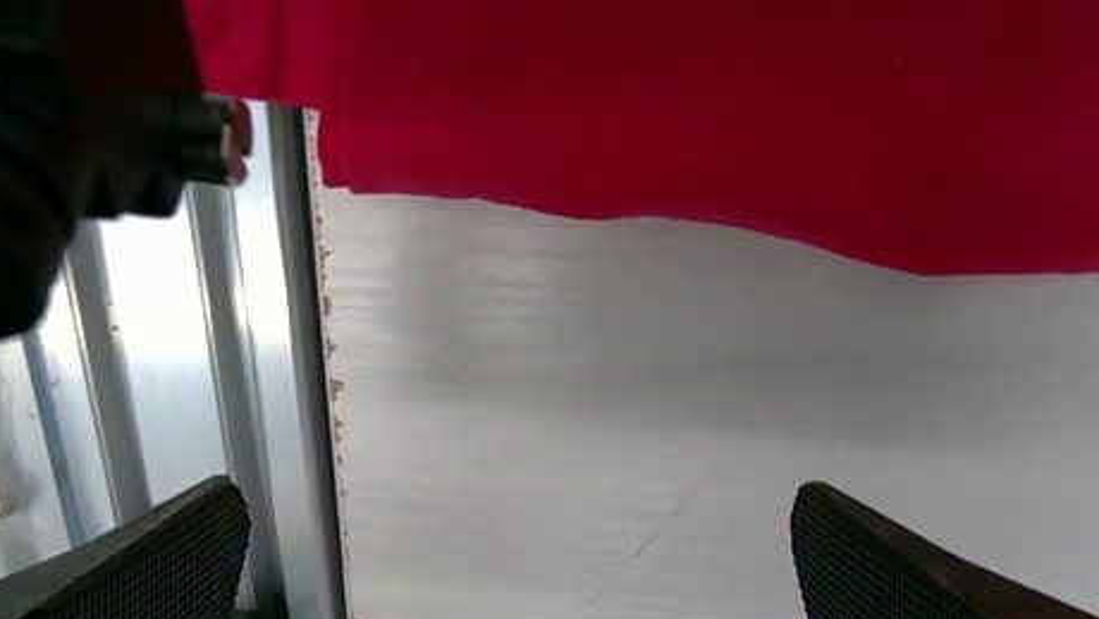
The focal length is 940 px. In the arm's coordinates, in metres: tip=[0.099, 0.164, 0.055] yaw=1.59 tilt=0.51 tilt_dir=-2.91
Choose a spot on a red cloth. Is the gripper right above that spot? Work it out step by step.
Red cloth: pixel (937, 41)
Spot straight below the gripper: (542, 386)
Error right in the image ≈ 0.065 m
Error up in the image ≈ 0.068 m
Image right, in the arm's axes = (cos(yaw), sin(yaw)) = (cos(1.59), sin(1.59)) = (-0.019, 1.000)
Image up, in the arm's axes = (-sin(yaw), cos(yaw)) = (-1.000, -0.019)
Move = error right · image right + error up · image up = 0.065 · (-0.019, 1.000) + 0.068 · (-1.000, -0.019) = (-0.069, 0.064) m
Goal = tip + move = (0.099, 0.164) + (-0.069, 0.064) = (0.030, 0.228) m
Length of the move = √((-0.069)² + 0.064²) = 0.094 m
Lined up (within 0.02 m)? 0.094 ≥ 0.02, so no
